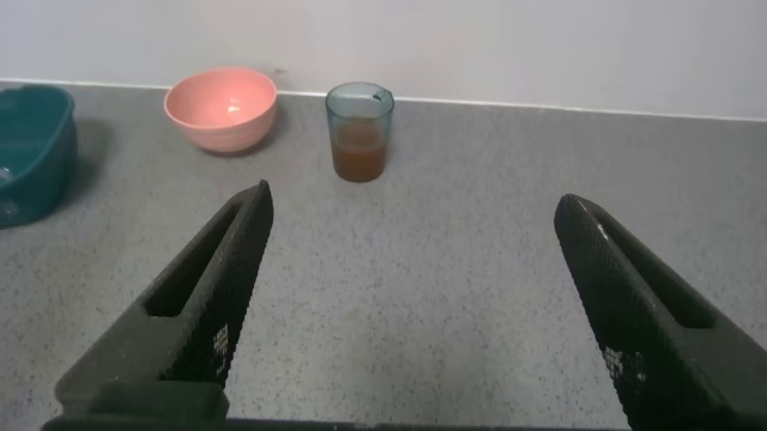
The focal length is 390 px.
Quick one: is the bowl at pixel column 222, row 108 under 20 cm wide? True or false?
true
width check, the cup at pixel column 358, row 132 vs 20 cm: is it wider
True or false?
false
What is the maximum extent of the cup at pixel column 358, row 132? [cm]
approx. 13 cm
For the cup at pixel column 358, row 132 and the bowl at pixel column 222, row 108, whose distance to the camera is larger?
the bowl
